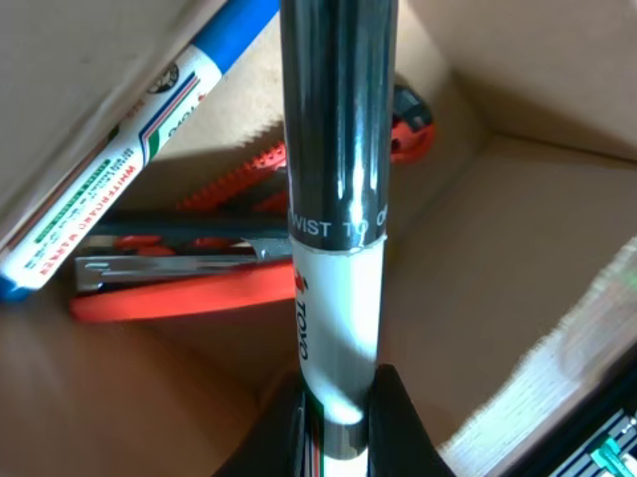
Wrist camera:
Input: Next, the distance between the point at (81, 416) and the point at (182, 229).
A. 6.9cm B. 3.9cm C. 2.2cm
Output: A.
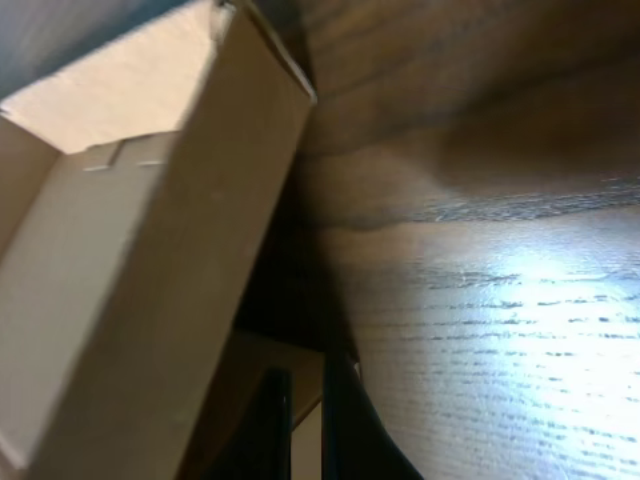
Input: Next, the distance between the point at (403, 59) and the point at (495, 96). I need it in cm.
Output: 2.5cm
